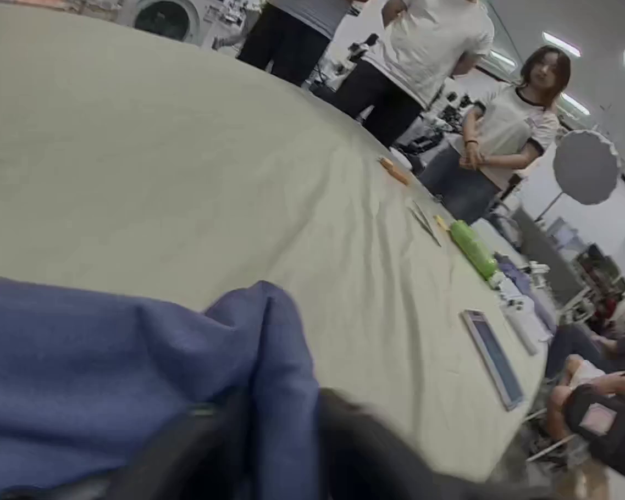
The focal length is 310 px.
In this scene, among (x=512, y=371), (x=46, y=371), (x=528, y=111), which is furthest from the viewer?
(x=528, y=111)

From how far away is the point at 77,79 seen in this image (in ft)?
0.913

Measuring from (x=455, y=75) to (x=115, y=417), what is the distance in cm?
193.4

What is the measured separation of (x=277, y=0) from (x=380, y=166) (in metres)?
1.124

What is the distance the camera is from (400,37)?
49.67 inches

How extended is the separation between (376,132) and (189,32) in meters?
1.323

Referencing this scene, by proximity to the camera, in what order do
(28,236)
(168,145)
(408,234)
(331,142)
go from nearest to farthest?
(28,236) < (168,145) < (408,234) < (331,142)

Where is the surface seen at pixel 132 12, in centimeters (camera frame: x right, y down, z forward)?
(-101.8, -142.1, 127.6)

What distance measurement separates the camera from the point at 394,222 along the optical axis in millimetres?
501

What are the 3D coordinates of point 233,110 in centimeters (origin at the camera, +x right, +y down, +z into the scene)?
(-12.8, -23.5, 47.7)

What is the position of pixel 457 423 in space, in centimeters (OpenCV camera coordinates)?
(13.9, 15.9, 24.3)

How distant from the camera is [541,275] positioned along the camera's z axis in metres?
2.215

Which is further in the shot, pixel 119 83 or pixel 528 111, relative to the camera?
pixel 528 111

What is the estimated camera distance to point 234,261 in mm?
229

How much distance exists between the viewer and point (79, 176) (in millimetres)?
188

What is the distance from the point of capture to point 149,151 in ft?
0.860

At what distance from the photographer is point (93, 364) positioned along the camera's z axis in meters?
0.106

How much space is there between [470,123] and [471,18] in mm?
613

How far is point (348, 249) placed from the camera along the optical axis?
1.127ft

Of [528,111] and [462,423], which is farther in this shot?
[528,111]

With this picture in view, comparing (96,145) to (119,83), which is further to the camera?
(119,83)

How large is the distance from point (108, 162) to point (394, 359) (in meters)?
0.300
